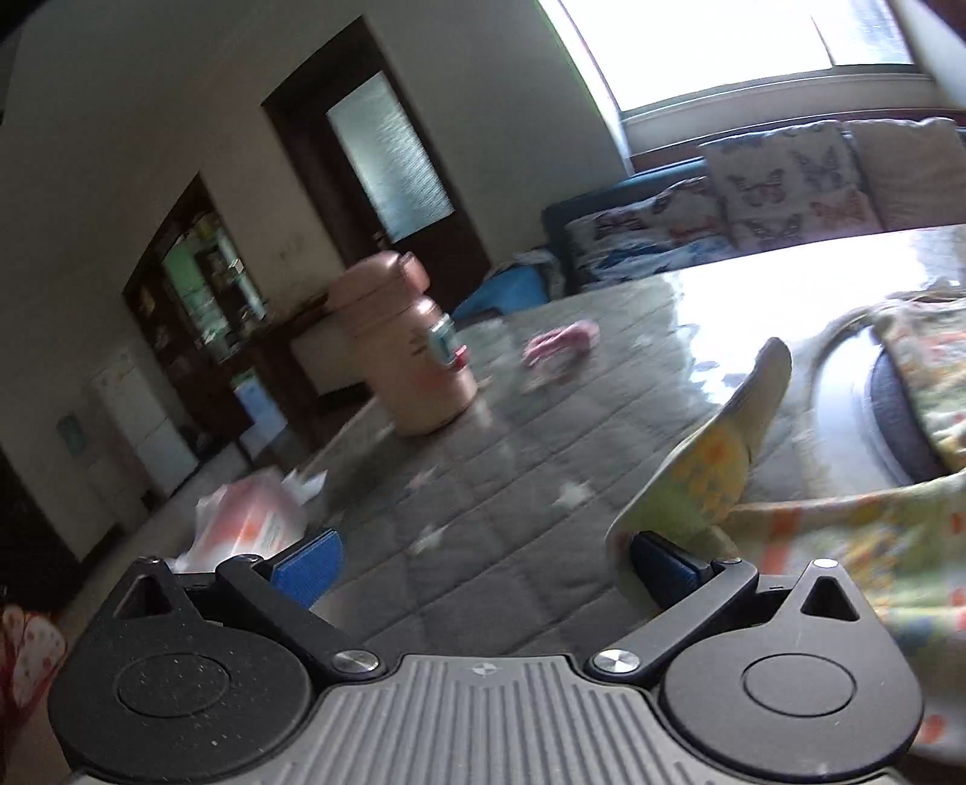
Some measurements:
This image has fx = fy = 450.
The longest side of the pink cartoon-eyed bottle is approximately 15 cm.
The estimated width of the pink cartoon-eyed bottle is 9 cm.
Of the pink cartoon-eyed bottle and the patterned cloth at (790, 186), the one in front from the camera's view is the pink cartoon-eyed bottle.
